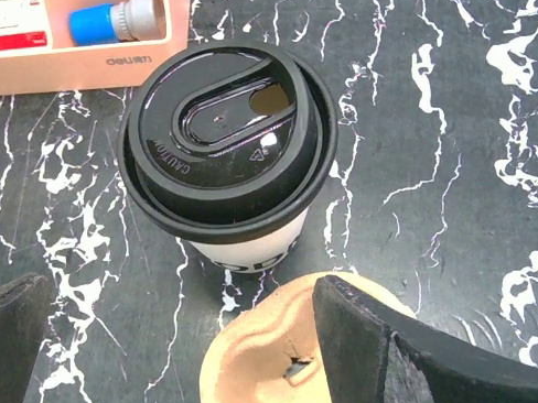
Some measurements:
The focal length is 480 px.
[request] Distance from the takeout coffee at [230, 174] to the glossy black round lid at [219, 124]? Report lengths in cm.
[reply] Roughly 2.1 cm.
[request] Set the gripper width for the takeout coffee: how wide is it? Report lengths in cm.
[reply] 8.0 cm or so.
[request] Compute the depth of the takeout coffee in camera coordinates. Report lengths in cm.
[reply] About 17.2 cm from the camera.
